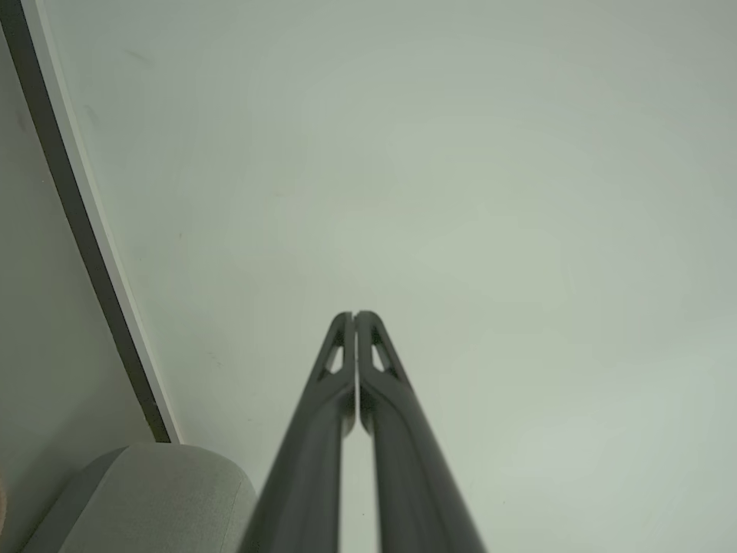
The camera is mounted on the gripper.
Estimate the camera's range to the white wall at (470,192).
629 mm
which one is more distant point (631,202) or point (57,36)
Point (631,202)
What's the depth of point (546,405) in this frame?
851 mm
